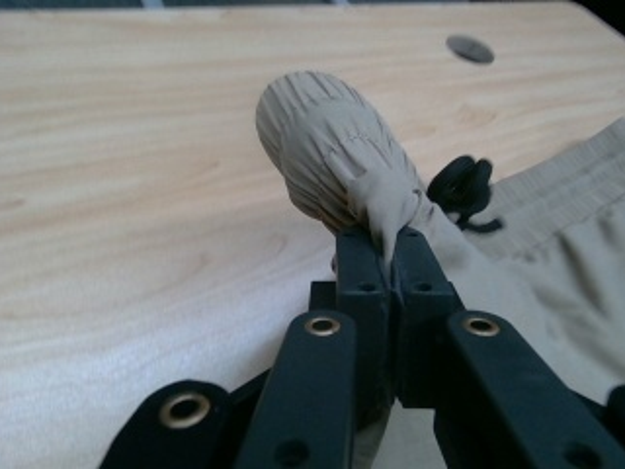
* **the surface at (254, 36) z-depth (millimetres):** 347
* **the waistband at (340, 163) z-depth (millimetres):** 117
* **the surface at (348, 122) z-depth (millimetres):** 126
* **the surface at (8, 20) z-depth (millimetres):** 303
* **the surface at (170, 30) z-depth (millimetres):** 330
